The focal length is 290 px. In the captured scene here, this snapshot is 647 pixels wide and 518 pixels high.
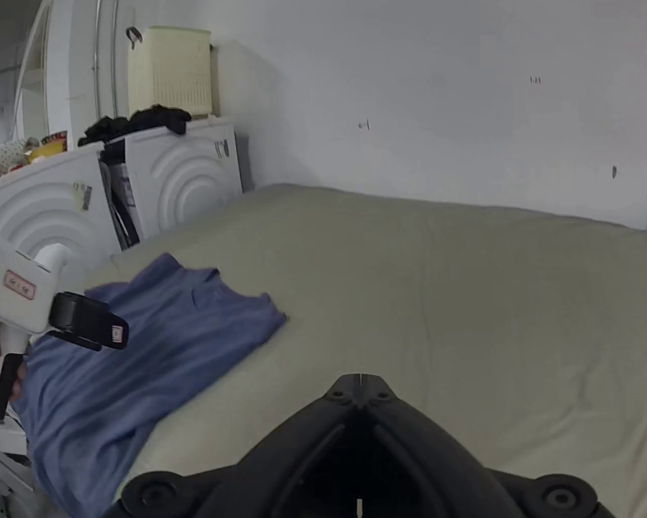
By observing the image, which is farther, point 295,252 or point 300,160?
point 300,160

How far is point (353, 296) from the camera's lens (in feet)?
1.559

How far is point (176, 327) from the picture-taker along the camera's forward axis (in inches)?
17.37

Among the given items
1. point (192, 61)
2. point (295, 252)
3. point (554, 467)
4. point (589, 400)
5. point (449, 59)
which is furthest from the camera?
point (192, 61)

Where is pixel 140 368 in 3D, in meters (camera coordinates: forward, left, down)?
(0.360, 0.270, 0.157)

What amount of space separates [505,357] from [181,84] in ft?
4.948

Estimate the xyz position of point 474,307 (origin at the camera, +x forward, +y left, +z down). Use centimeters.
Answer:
(40.8, -23.1, 7.7)

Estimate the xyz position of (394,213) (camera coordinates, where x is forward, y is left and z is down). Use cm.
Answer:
(83.5, -20.8, -13.3)

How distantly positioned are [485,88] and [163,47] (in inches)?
52.05

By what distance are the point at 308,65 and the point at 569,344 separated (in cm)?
127.7

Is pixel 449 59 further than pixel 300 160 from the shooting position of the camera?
No

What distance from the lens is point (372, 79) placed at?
0.967 meters

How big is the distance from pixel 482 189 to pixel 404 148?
331mm

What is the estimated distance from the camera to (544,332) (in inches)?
12.99

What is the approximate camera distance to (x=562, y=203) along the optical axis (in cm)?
78.8

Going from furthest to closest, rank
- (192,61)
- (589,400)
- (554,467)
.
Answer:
(192,61)
(589,400)
(554,467)

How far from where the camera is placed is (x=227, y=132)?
1196 mm

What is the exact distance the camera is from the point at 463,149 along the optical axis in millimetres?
912

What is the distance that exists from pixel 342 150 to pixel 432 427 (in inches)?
47.00

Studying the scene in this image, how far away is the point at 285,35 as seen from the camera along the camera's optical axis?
1047mm

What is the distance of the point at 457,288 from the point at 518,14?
97.4 centimetres

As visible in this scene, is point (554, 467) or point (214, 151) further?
point (214, 151)

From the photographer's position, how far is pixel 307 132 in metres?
1.203
